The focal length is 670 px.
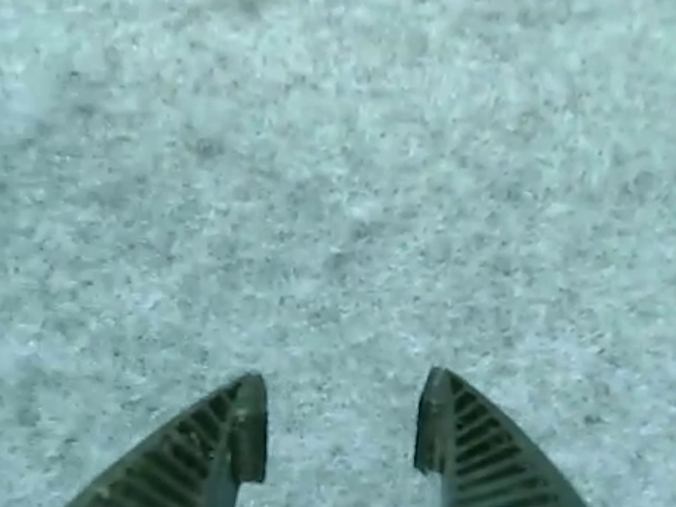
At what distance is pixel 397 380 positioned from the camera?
5.87 inches

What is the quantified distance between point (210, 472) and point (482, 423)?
0.148 feet

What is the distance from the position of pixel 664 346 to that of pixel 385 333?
6.4 centimetres

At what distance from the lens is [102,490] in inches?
3.60

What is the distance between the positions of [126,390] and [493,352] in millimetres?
82

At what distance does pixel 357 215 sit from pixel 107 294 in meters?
0.06

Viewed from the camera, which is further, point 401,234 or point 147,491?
point 401,234

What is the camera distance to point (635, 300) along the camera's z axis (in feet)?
0.50

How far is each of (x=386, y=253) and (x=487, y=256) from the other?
2.3 cm

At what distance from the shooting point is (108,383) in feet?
0.47

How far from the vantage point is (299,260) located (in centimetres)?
14.8

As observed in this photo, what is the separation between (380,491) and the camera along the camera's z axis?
0.484 feet

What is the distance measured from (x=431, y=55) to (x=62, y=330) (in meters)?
0.10

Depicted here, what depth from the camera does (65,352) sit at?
0.14 metres

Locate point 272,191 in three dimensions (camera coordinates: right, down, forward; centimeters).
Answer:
(-1.5, -1.4, 14.9)

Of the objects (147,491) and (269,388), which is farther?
(269,388)

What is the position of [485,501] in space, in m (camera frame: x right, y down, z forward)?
(0.020, 0.034, 0.092)

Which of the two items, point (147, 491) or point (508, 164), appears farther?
point (508, 164)

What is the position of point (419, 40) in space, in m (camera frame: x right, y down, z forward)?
(0.018, -0.048, 0.153)

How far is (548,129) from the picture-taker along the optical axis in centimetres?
15.4

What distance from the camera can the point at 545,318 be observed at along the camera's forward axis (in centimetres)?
15.2
